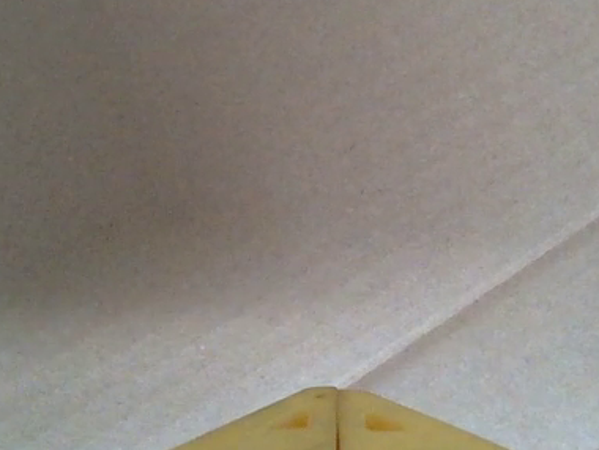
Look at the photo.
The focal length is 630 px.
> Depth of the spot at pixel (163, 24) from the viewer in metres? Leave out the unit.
0.144
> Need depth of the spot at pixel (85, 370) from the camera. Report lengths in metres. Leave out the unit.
0.141
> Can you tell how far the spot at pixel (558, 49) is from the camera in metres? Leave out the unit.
0.164
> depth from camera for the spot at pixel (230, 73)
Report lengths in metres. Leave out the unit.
0.147
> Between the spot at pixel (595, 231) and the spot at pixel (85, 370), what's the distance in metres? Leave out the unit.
0.133
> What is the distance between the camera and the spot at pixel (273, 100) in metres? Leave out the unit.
0.149
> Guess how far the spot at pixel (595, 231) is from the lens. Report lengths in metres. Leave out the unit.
0.166
